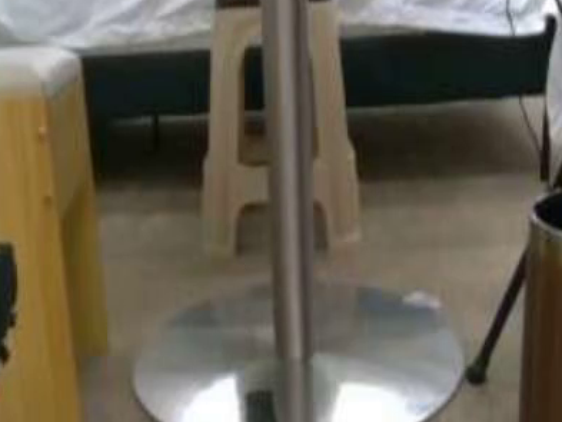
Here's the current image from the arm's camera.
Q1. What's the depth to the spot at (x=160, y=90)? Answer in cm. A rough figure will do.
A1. about 182 centimetres

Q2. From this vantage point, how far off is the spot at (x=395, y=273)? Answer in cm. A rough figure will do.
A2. about 154 centimetres

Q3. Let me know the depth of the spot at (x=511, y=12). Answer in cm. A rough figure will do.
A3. about 164 centimetres

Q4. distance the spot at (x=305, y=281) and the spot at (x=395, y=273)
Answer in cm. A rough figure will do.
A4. about 40 centimetres

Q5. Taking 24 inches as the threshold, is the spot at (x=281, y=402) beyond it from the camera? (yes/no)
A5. yes

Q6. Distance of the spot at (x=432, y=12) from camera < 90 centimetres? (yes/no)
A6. no

